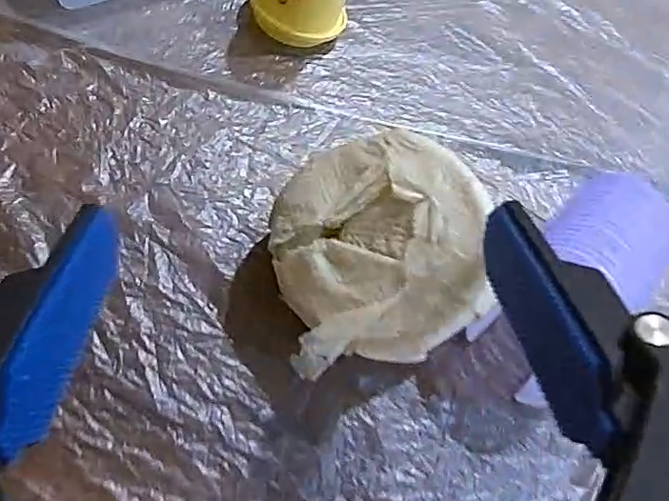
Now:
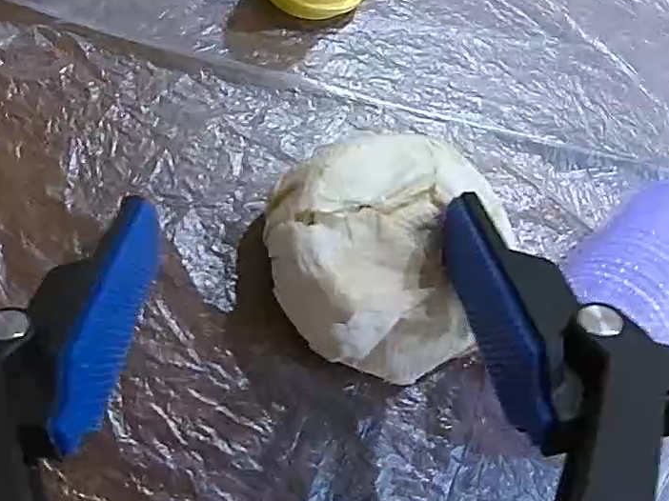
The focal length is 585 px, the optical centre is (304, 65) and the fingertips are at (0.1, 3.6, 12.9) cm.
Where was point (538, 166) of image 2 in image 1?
[498, 169]
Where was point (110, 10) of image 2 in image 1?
[126, 36]
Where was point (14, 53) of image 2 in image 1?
[44, 72]
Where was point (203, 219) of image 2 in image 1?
[218, 211]
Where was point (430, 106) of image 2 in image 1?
[403, 119]
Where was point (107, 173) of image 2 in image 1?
[133, 174]
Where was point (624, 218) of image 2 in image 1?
[573, 213]
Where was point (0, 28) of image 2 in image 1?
[29, 50]
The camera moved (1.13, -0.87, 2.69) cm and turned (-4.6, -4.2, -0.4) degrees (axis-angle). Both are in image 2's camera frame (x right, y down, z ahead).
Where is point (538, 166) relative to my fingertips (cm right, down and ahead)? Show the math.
Match in image 1: (498, 169)
Lens distortion: large, but it has little effect on this depth
Corrected for the turn = (498, 169) rotated by (4.6, 4.2, 0.4) degrees = (544, 125)
Parallax in y = 125 − 166 = -41 px
Pixels from centre = 125 − 65 = 60 px
Depth = (focal length × move down − pixels from centre × move ahead) ÷ parallax = (585 × (-0.87) − 60 × 2.69) ÷ (-41) = (-508.95 − 161.4) ÷ (-41) = -670.35 ÷ (-41) = 16.4 cm
Right of the camera ≈ 7.0 cm
Down from the camera ≈ 3.0 cm
Offset = (right, down, depth) − fingertips = (7.0, 3.0, 16.4) − (0.1, 3.6, 12.9) = (6.9, -0.6, 3.5) cm
Would the fingertips close on that exact spot? no
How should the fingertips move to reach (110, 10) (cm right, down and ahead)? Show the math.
Match in image 1: (126, 36)
Lens distortion: small
Corrected for the turn = (126, 36) rotated by (4.6, 4.2, 0.4) degrees = (171, -11)
Parallax in x = 171 − 110 = 61 px
Pixels from centre = 171 − 304 = -133 px
Depth = (focal length × move right − pixels from centre × move ahead) ÷ parallax = (585 × 1.13 − (-133) × 2.69) ÷ 61 = (661.05 − (-357.77)) ÷ 61 = 1018.82 ÷ 61 = 16.7 cm
Right of the camera ≈ -5.8 cm
Down from the camera ≈ -1.6 cm
Offset = (right, down, depth) − fingertips = (-5.8, -1.6, 16.7) − (0.1, 3.6, 12.9) = (-5.9, -5.2, 3.8) cm
Would the fingertips close on that exact spot? no
